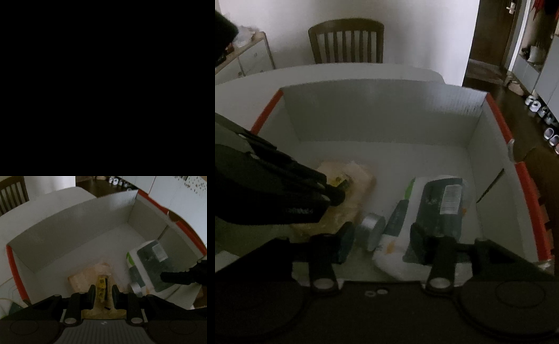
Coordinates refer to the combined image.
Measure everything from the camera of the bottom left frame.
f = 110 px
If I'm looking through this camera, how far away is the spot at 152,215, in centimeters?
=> 22.2 cm.
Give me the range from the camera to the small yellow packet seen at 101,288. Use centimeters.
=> 16.2 cm.
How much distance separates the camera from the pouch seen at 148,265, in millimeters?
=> 205 mm.
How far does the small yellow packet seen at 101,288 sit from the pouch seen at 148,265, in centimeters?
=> 10.3 cm.
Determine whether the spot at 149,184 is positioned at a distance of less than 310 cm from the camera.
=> Yes.
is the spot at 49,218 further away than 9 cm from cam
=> Yes.
